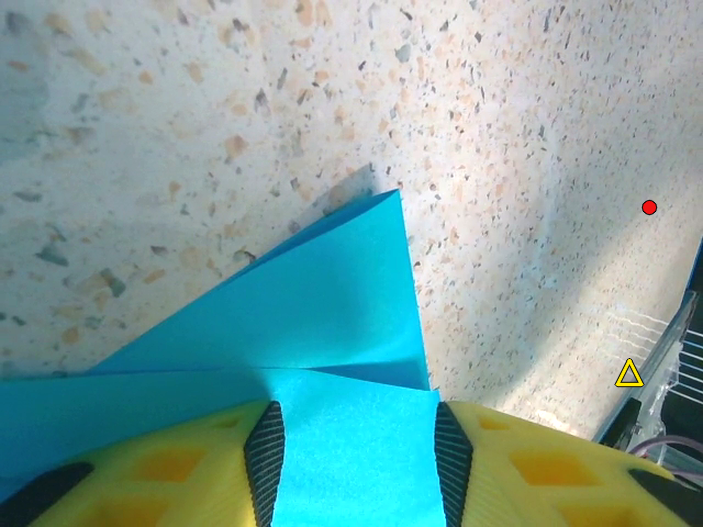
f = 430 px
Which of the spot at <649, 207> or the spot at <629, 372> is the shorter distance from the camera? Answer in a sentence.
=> The spot at <649, 207> is the nearer one.
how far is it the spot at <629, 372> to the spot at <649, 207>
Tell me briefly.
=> Looks like 19.8 cm.
